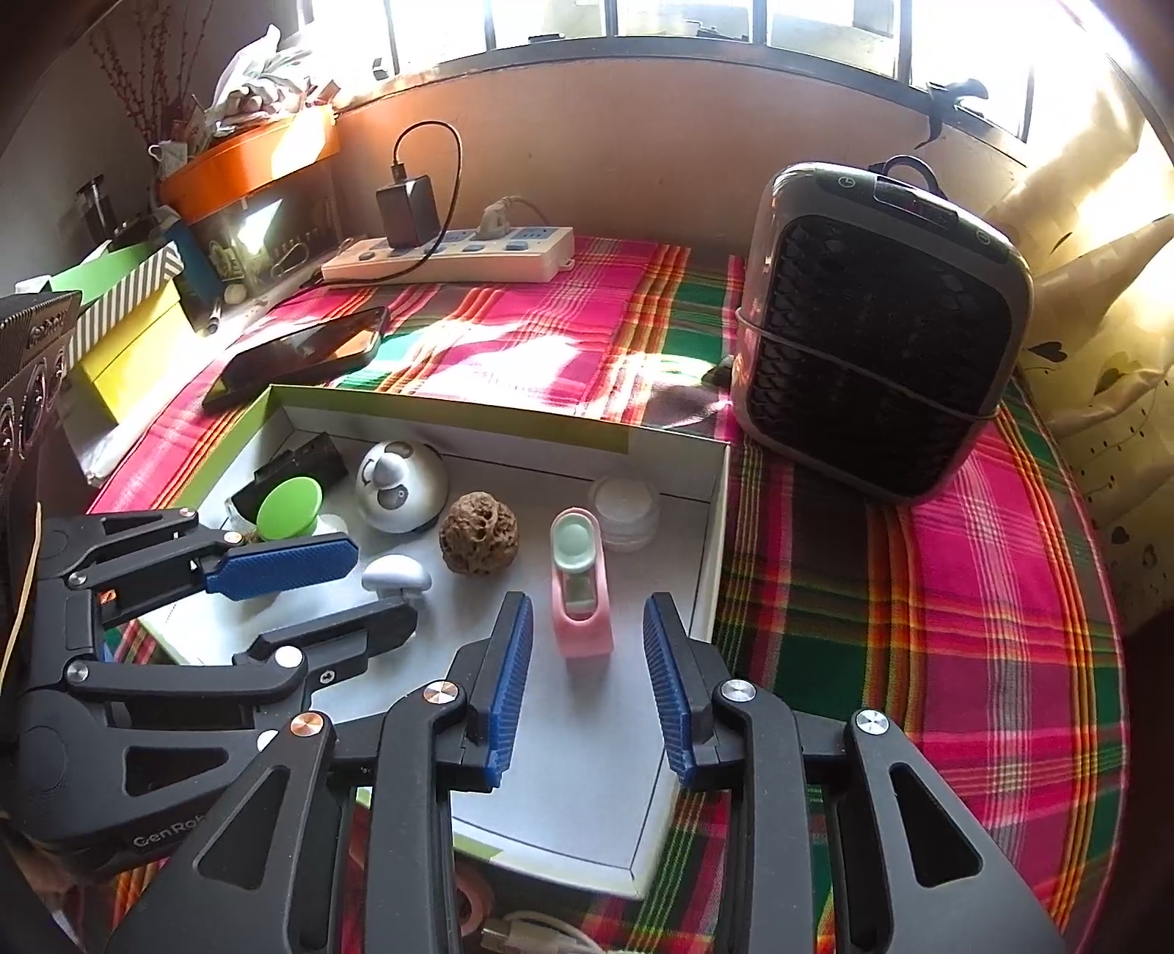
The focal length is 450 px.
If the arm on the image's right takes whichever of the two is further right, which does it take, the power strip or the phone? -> the power strip
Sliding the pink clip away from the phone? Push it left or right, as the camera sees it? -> right
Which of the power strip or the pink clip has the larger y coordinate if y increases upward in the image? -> the power strip
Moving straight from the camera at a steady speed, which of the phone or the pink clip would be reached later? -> the phone
